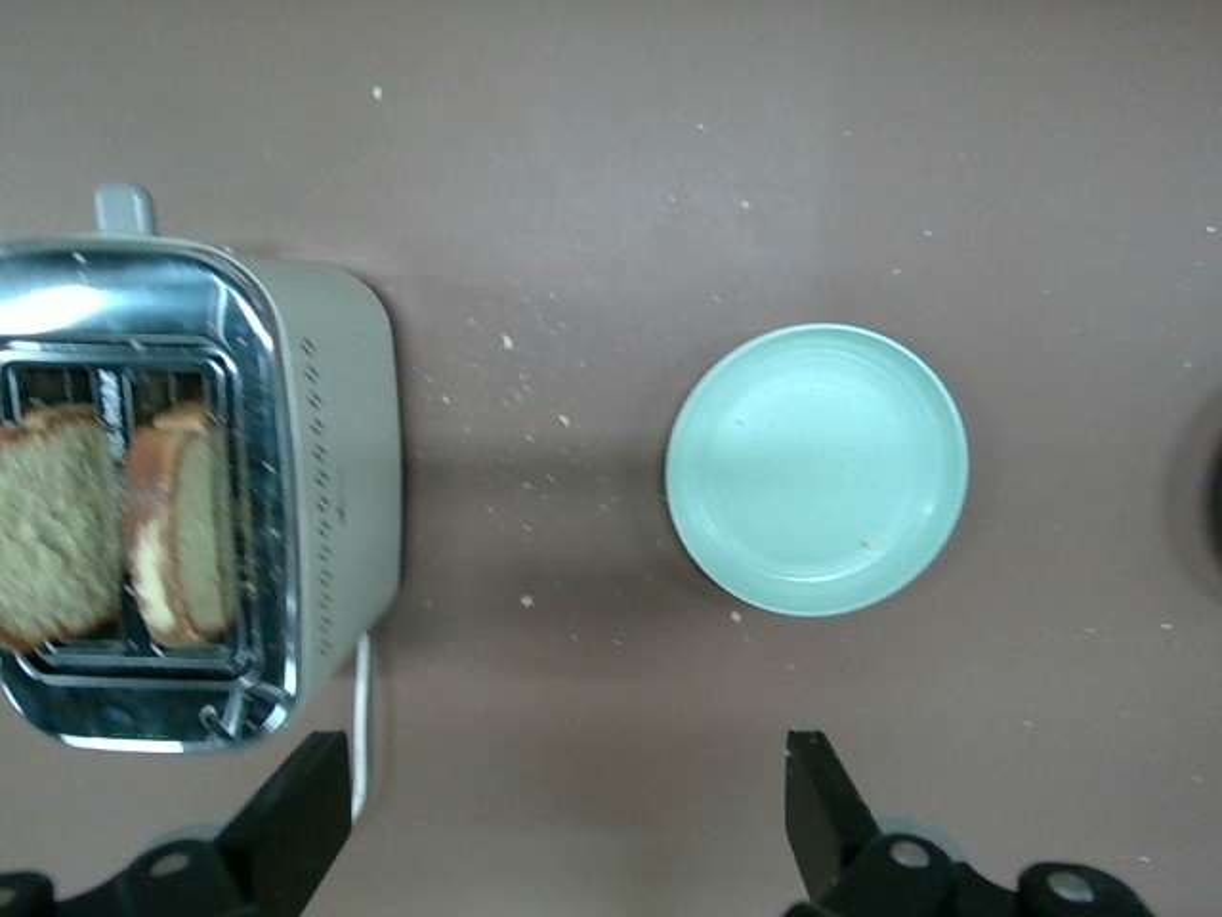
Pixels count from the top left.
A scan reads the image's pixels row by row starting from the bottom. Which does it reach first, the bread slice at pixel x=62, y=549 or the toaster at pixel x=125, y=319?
the bread slice
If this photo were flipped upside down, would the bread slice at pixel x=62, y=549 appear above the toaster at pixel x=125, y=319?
yes
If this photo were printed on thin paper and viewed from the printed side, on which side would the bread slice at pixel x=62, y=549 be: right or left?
left
